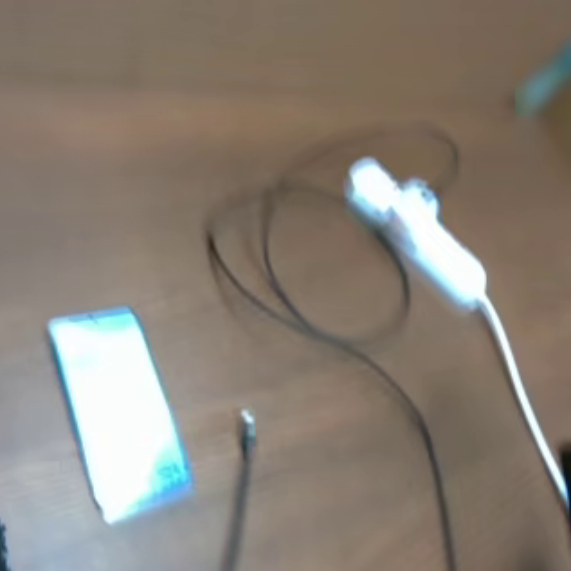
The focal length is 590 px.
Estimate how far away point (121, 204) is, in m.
0.574
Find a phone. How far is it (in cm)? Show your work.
Location: (134, 460)
Endpoints: (87, 313), (149, 507)
Span in the image = √((149 − 87)² + (507 − 313)²) = 204 px
Actual span ≈ 17.1 cm
Depth = focal length × actual span / span in the image = 590 × 17.1 / 204 = 49.5 cm
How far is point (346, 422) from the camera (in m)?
0.571
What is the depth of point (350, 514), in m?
0.528
